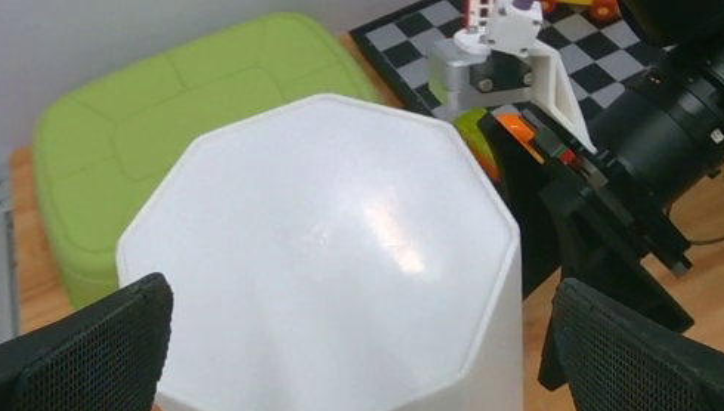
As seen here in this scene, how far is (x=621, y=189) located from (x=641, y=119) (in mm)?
40

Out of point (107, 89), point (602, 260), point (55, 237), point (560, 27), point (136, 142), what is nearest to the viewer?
point (602, 260)

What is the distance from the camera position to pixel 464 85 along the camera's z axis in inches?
10.93

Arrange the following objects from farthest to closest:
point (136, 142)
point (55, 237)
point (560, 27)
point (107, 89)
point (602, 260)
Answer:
point (560, 27) > point (107, 89) > point (136, 142) > point (55, 237) > point (602, 260)

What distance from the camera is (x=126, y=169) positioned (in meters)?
0.569

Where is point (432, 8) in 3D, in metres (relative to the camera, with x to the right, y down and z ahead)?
(0.081, -0.229, 0.742)

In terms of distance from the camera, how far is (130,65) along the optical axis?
653mm

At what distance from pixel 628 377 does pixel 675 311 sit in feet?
0.686

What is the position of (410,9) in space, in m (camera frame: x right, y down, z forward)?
(0.055, -0.227, 0.739)

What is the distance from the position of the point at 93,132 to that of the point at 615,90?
0.510 metres

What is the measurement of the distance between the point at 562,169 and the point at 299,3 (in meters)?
0.514

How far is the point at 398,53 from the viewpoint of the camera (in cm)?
70.4

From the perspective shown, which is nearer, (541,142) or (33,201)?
(541,142)

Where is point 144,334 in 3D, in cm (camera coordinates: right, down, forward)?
(-4.5, 2.7, 13.2)

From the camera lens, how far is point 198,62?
64.2cm

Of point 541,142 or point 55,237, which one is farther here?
point 55,237

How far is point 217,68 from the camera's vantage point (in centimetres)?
63.5

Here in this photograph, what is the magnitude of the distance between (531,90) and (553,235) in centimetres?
11.6

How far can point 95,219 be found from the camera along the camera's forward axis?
53.9 centimetres

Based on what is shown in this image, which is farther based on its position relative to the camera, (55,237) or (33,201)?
(33,201)

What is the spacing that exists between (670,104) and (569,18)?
45.4cm

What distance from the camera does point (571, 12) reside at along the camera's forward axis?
711 millimetres

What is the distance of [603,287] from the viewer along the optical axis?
0.956ft
